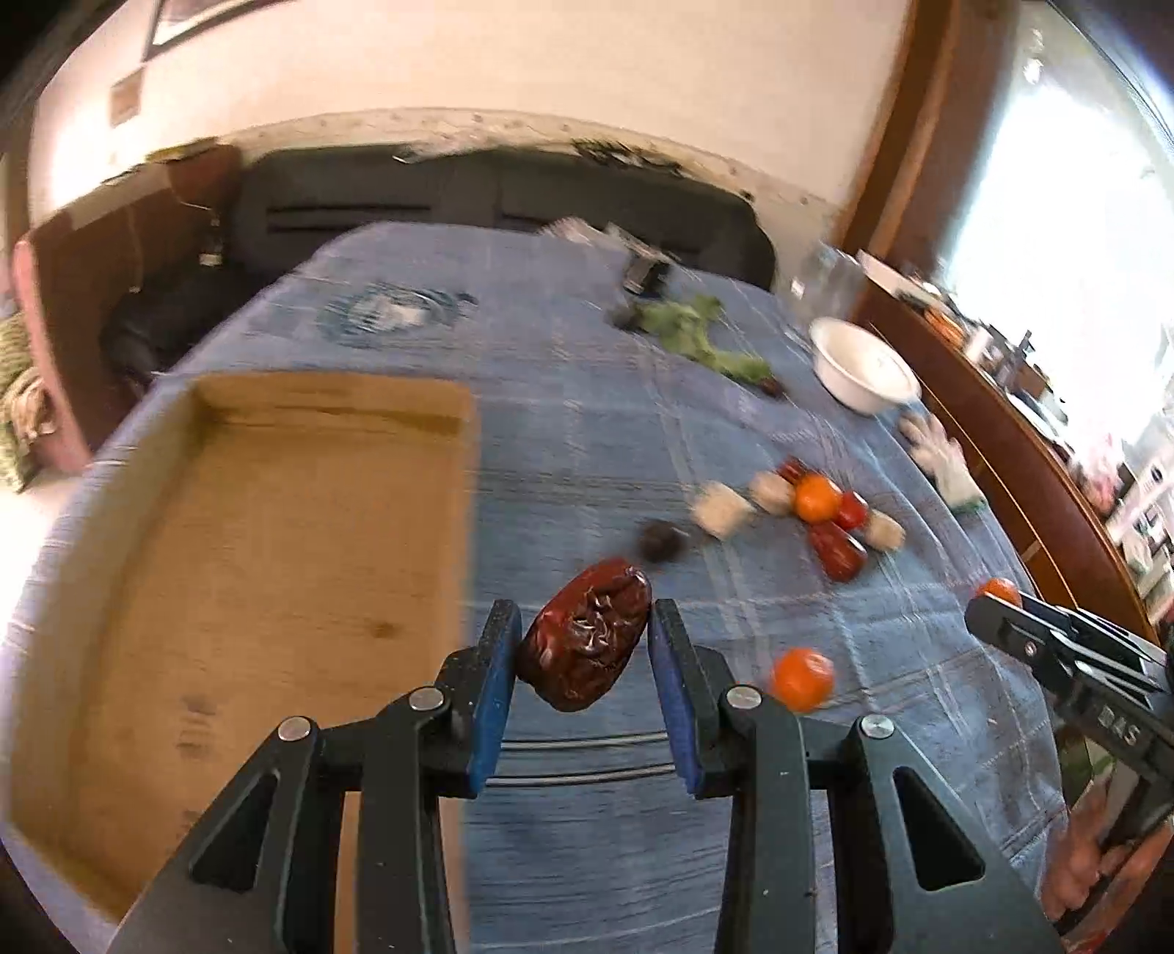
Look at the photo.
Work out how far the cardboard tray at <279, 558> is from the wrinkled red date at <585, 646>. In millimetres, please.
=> It comes to 172 mm.
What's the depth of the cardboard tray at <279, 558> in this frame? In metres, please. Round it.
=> It's roughly 0.18 m from the lens.
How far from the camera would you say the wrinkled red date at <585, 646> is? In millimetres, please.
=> Depth: 101 mm.
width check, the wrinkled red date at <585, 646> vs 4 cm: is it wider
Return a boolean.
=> False
